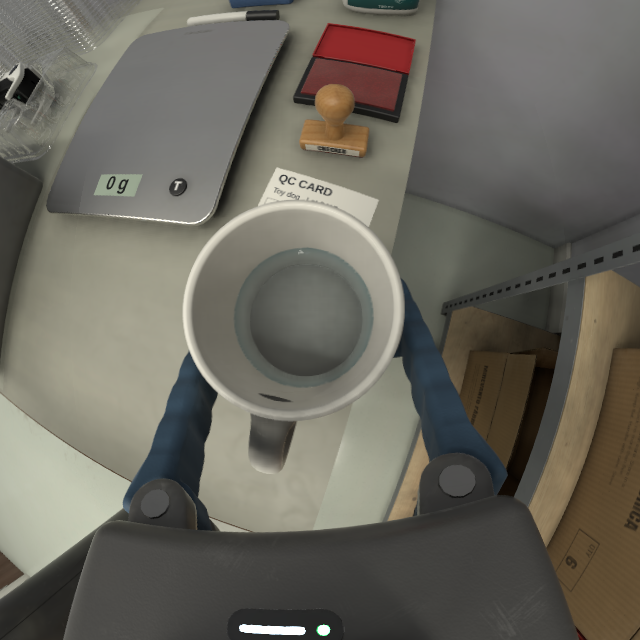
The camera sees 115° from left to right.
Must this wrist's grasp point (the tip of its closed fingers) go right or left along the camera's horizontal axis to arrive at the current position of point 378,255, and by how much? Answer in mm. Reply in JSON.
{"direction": "right", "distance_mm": 29}

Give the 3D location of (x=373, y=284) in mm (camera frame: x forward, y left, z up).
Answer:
(137, -23, 16)

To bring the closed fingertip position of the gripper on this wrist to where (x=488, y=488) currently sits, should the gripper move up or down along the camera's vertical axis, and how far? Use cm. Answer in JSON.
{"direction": "down", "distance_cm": 4.4}

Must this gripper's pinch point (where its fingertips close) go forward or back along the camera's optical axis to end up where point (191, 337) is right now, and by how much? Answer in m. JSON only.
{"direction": "back", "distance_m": 0.068}

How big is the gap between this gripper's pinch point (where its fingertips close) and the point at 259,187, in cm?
15.9

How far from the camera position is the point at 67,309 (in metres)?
0.275

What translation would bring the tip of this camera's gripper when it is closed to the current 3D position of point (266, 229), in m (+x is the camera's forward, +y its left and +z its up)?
(-0.051, 0.014, 0.032)

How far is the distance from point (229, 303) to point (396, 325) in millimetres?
83

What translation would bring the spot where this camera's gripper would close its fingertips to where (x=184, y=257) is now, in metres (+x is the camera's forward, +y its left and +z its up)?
(0.095, 0.117, 0.053)

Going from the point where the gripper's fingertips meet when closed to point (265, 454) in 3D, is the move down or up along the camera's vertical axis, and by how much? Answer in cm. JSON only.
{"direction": "down", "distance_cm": 5.7}

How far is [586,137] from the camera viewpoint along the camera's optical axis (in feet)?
1.444

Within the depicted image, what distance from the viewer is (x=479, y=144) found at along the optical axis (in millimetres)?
645

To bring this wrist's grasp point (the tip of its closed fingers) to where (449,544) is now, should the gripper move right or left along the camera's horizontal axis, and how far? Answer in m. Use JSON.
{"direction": "right", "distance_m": 0.031}

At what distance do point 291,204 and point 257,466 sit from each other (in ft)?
0.342

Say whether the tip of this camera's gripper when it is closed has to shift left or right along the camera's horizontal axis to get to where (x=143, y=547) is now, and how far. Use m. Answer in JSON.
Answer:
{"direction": "left", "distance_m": 0.028}

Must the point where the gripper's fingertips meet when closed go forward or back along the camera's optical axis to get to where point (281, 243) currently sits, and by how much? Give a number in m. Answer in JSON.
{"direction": "back", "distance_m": 0.029}

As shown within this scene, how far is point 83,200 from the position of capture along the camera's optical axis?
25.4 centimetres

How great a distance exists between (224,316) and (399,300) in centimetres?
8.2

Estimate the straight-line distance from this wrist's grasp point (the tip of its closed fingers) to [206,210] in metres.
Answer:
0.142

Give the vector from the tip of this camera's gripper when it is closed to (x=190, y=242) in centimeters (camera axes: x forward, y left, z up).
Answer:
(9.6, 11.2, 6.7)
